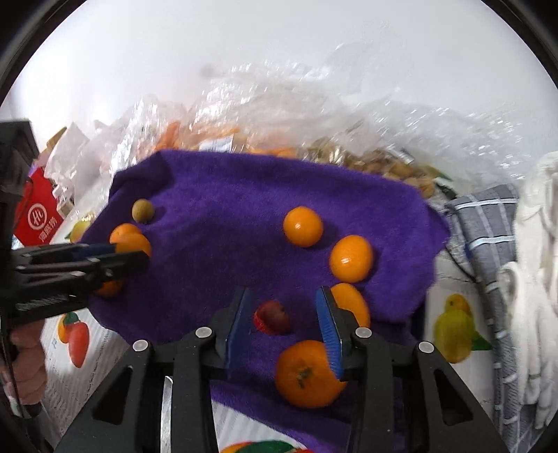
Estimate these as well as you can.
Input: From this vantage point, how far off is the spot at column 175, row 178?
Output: The spot at column 175, row 178 sits about 254 millimeters away.
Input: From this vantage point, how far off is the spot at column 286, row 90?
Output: The spot at column 286, row 90 sits about 212 millimeters away.
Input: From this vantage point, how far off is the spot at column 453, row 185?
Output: The spot at column 453, row 185 sits about 223 millimeters away.
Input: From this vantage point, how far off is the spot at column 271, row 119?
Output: The spot at column 271, row 119 sits about 230 millimeters away.
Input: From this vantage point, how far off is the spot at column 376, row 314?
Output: The spot at column 376, row 314 sits about 133 millimeters away.
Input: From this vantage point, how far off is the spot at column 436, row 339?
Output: The spot at column 436, row 339 sits about 124 millimeters away.
